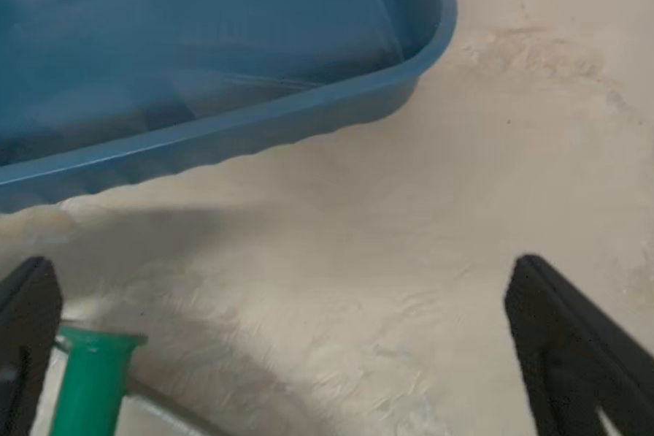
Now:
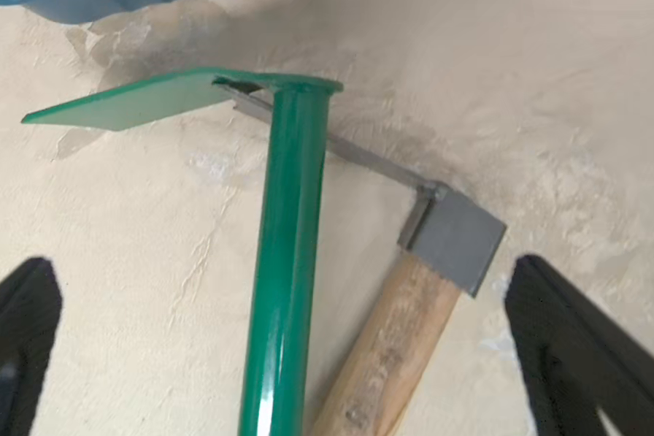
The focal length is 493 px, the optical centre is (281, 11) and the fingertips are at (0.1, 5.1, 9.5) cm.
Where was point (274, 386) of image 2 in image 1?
out of view
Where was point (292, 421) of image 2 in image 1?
out of view
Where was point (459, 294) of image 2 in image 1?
out of view
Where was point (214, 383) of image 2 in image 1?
out of view
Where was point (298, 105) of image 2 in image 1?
[87, 369]
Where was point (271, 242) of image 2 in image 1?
out of view
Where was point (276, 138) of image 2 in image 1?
[61, 407]
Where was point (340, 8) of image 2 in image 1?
[191, 223]
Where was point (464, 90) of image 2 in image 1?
[308, 324]
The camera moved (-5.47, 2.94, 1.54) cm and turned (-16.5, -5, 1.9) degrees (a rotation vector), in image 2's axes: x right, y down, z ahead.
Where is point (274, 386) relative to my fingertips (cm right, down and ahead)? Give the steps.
Match in image 1: out of view, so can't triangulate
Depth by eye ~ 16.9 cm
Right of the camera ~ -0.2 cm
Down from the camera ~ 12.0 cm
From the fingertips = (right, down, depth) - fingertips = (-0.2, 12.0, 16.9) - (0.1, 5.1, 9.5) = (-0.3, 6.9, 7.4) cm
Between the fingers? no
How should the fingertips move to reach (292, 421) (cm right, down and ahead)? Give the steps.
Match in image 1: out of view, so can't triangulate
Depth by eye ~ 16.9 cm
Right of the camera ~ 0.4 cm
Down from the camera ~ 13.1 cm
From the fingertips = (right, down, depth) - fingertips = (0.4, 13.1, 16.9) - (0.1, 5.1, 9.5) = (0.3, 8.0, 7.4) cm
Between the fingers? no
